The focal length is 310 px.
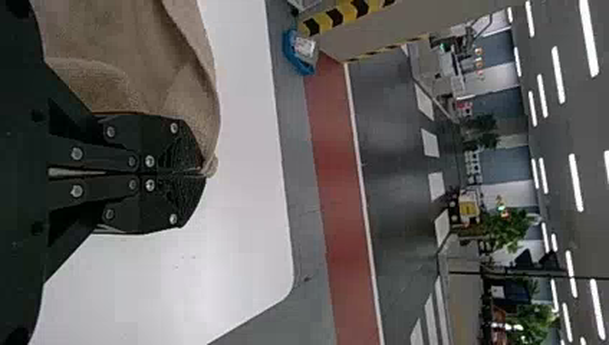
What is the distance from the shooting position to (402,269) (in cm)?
392.8

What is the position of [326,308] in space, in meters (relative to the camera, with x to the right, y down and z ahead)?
(0.122, 0.955, 2.167)

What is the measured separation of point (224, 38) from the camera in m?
0.460

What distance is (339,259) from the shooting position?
245.5 centimetres

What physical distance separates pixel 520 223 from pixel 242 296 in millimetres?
9417

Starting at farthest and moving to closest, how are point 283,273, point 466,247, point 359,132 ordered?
point 466,247 > point 359,132 > point 283,273

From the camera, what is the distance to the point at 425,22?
2352mm

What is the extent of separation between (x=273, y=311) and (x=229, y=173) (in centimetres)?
147.1

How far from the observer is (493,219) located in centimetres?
805.8

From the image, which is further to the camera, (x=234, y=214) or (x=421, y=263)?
(x=421, y=263)

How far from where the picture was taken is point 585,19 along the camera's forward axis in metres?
4.799

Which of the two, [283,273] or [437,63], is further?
[437,63]

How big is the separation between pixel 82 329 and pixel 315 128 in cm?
218.4

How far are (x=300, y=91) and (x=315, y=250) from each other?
1.139 meters

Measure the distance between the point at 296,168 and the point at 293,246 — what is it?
1.651 ft

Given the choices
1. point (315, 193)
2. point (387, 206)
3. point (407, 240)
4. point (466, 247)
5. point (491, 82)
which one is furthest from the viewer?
point (491, 82)

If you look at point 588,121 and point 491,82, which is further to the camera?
point 491,82

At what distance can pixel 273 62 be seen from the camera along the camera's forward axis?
2002 millimetres

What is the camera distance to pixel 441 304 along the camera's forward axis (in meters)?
5.747

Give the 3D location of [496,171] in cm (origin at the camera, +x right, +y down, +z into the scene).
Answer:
(797.0, 2.4, 1320.7)

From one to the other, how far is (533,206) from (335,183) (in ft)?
44.571

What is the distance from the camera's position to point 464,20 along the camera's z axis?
2.392 m

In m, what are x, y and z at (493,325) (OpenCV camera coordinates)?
(6.186, 5.185, 10.377)
